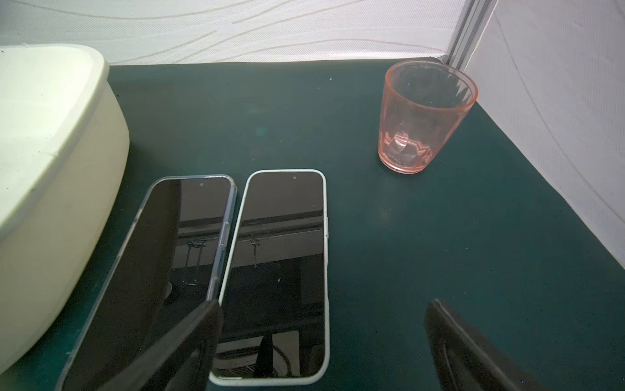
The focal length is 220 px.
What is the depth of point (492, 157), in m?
0.260
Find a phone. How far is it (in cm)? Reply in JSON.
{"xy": [274, 340], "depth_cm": 14.2}
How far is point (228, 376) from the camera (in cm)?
13.1
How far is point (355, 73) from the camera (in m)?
0.375
